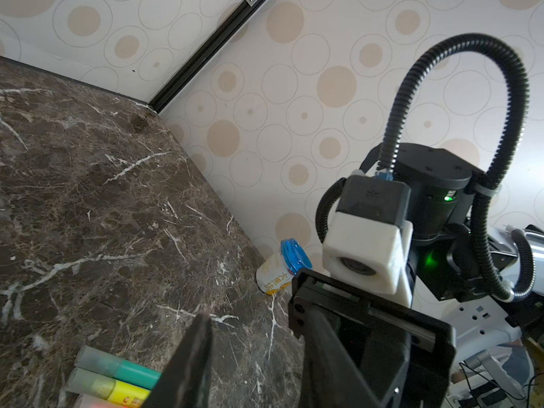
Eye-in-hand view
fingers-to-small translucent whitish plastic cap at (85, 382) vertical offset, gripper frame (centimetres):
down: 15.3
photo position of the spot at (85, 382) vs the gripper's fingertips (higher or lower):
lower
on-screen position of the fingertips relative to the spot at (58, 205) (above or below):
below
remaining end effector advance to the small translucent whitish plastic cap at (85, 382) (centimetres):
5.9
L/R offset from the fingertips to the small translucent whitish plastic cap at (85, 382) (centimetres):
left: 14.3
